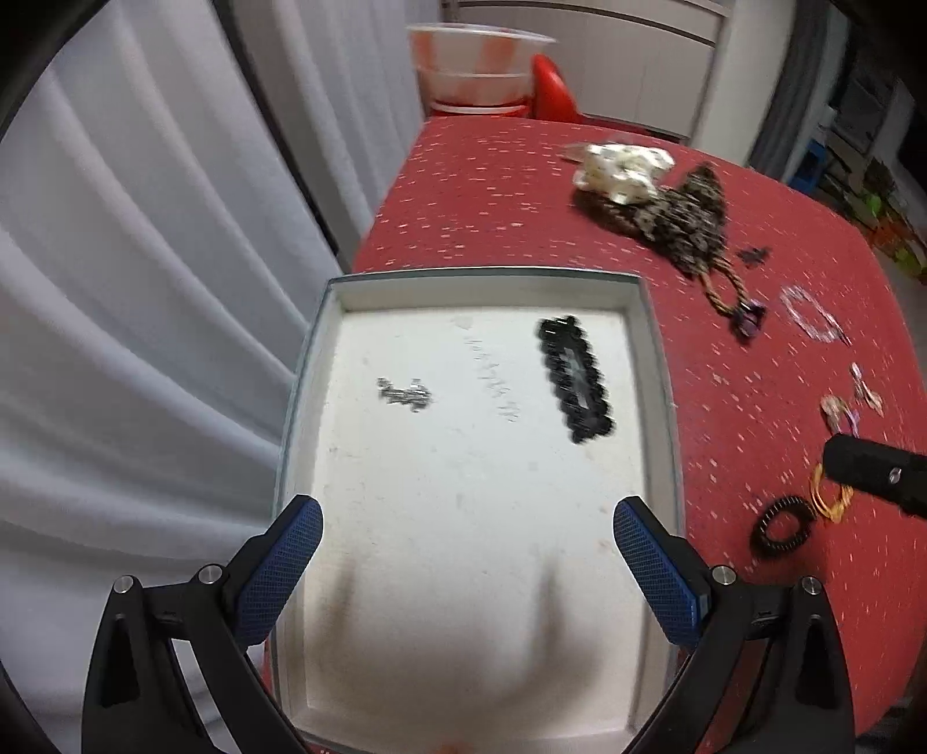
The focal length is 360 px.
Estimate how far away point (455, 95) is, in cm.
77.0
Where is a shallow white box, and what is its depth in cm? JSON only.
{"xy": [468, 600], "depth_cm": 16.3}
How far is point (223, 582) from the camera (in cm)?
6.0
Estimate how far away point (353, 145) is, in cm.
48.2
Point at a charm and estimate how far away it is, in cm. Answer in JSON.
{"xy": [416, 396], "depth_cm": 20.9}
